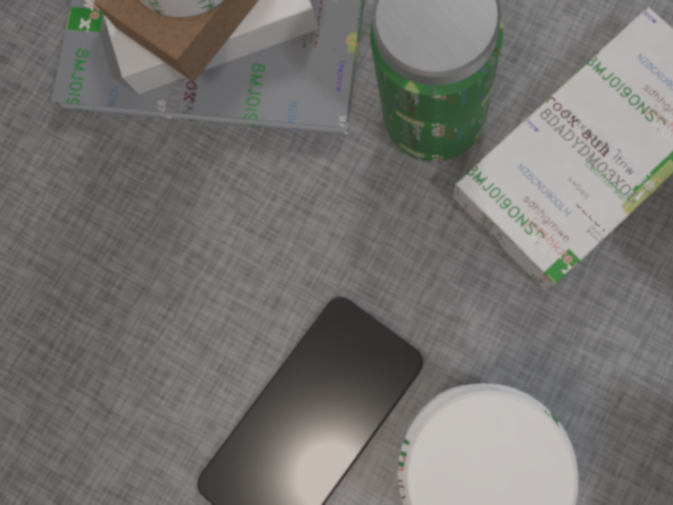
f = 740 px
**Question:** Depth check: which is nearer the camera, the jar @ column 435, row 72 or the box @ column 598, row 147?
**Answer:** jar

**Question:** Depth check: which is nearer the camera, the phone @ column 314, row 412 or the spot at column 545, row 448?
**Answer:** spot at column 545, row 448

**Question:** Depth check: which is nearer the camera, the spot at column 302, row 358 or the spot at column 380, row 48?
**Answer:** spot at column 380, row 48

**Question:** Report the depth value at the spot at column 519, row 278. Give it in cm.
**Answer:** 48.9

**Question:** Tell me how far into the scene the spot at column 641, row 337 sits, measured from the camera. Give it in cm.
**Answer:** 47.2

